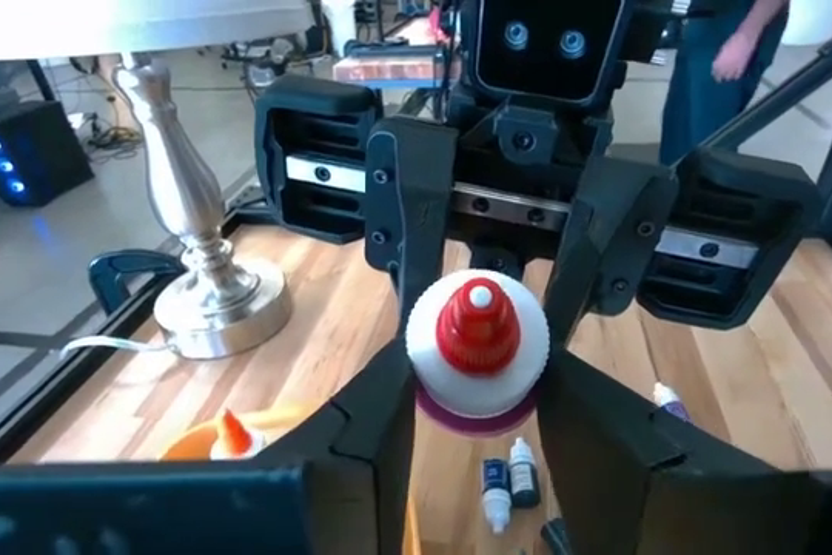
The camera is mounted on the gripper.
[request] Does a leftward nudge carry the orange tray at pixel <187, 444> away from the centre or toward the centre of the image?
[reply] away from the centre
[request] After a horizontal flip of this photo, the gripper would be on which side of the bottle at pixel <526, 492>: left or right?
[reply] right
